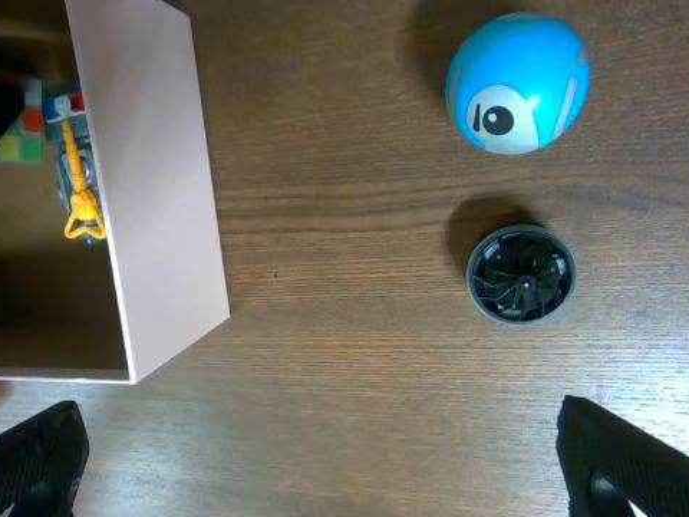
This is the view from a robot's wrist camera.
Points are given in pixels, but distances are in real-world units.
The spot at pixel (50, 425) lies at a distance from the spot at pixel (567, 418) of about 9.8cm.
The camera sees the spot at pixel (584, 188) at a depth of 25.1cm.
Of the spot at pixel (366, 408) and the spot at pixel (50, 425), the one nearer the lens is the spot at pixel (50, 425).
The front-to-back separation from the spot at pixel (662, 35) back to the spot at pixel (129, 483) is 12.1cm.
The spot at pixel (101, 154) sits 19.1cm from the camera.
